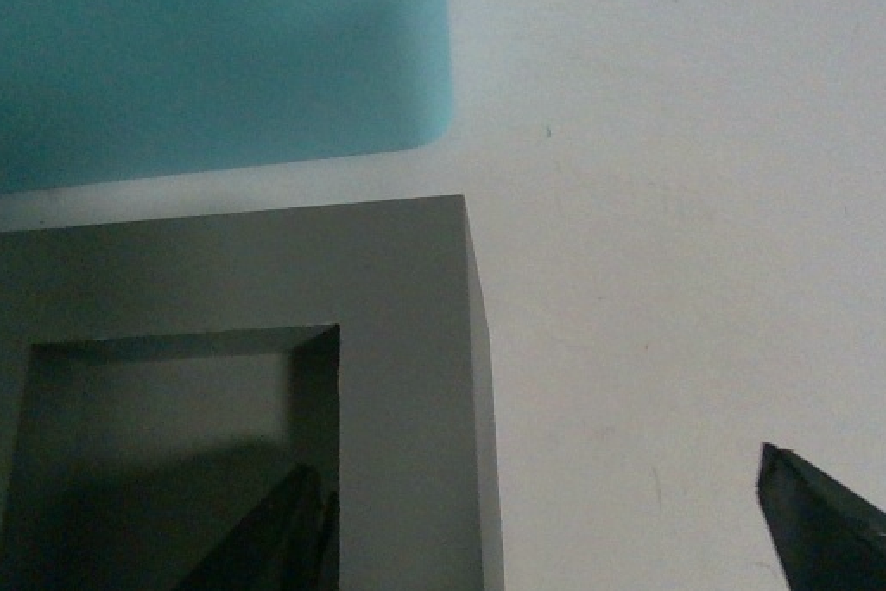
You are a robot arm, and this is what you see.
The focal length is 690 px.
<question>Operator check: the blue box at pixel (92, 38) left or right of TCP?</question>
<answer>left</answer>
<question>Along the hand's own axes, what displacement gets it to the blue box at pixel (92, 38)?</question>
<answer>left by 3.3 in, then up by 1.9 in, then forward by 3.1 in</answer>
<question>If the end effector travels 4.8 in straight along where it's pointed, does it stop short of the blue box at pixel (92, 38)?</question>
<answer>no</answer>
